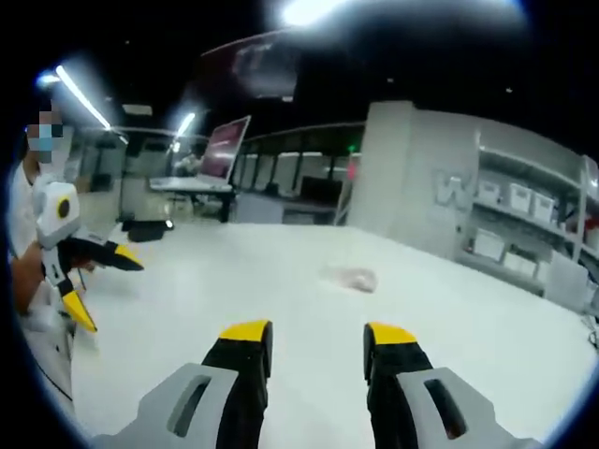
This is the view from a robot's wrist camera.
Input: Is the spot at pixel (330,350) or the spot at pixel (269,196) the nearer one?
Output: The spot at pixel (330,350).
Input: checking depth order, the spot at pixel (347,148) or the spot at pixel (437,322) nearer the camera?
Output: The spot at pixel (437,322).
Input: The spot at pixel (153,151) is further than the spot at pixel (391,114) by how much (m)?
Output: 0.71 meters.
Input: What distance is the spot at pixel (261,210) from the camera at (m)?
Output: 2.47 meters.
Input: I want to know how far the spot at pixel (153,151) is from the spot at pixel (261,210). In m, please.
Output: 3.40 meters.
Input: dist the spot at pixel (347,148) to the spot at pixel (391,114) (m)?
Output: 1.25 meters.
